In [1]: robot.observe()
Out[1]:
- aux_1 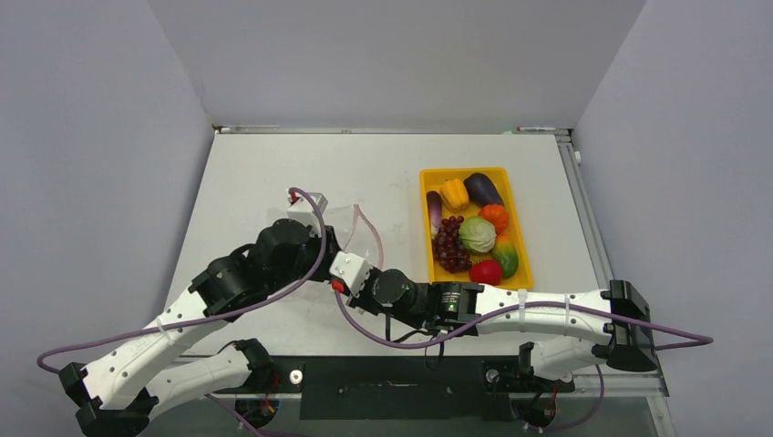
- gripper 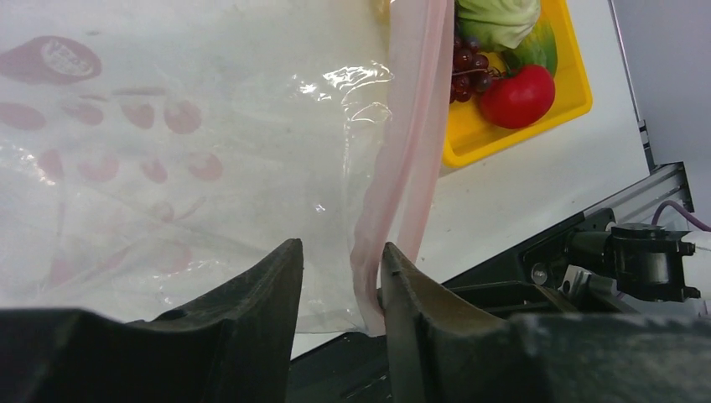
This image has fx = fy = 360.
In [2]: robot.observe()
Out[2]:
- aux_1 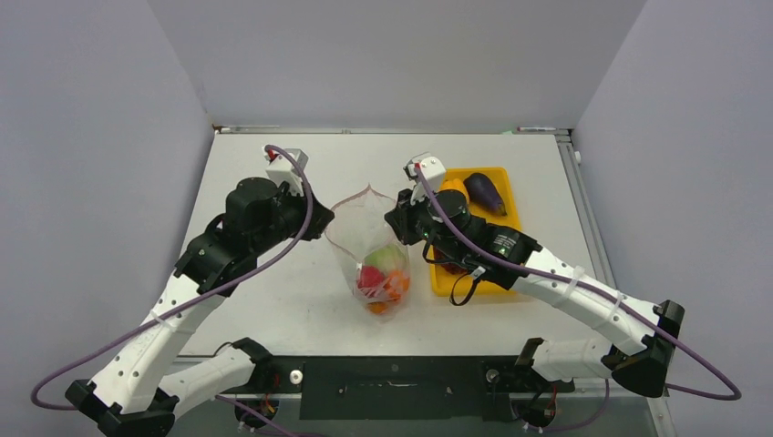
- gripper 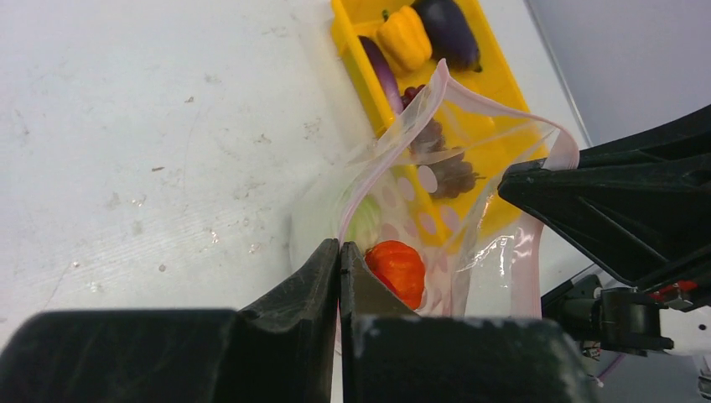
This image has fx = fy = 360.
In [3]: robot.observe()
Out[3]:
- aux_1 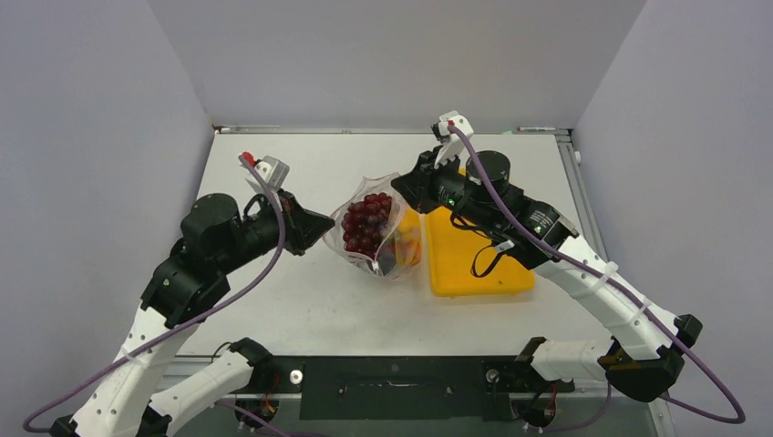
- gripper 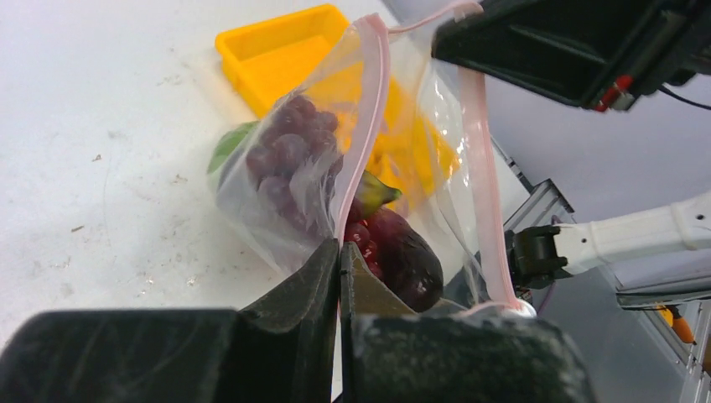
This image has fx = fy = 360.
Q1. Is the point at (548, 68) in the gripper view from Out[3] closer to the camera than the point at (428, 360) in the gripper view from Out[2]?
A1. No

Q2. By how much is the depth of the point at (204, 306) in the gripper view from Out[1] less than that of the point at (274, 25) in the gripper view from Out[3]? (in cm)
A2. 49.3 centimetres

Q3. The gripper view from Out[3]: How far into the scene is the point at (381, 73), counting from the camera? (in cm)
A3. 14.8 centimetres

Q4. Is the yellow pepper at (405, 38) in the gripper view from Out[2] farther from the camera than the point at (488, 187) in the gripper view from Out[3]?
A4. Yes

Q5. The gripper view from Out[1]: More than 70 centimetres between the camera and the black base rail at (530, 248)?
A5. No

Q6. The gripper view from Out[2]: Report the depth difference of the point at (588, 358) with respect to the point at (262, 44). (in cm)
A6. 9.6 centimetres

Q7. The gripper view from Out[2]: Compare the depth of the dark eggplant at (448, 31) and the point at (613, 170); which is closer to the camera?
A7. The point at (613, 170)

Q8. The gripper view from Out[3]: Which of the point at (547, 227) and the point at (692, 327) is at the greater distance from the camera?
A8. The point at (692, 327)

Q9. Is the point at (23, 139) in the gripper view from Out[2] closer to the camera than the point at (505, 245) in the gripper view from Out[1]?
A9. Yes

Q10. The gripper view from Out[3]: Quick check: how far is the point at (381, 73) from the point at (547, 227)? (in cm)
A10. 47.9 centimetres

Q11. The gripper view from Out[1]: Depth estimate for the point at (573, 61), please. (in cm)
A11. 45.6 centimetres

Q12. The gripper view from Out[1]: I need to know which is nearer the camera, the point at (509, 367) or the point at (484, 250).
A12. The point at (509, 367)

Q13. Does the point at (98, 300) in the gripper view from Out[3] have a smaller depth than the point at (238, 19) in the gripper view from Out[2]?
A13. Yes

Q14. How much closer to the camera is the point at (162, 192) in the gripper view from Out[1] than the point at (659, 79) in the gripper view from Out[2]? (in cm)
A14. 29.2 centimetres

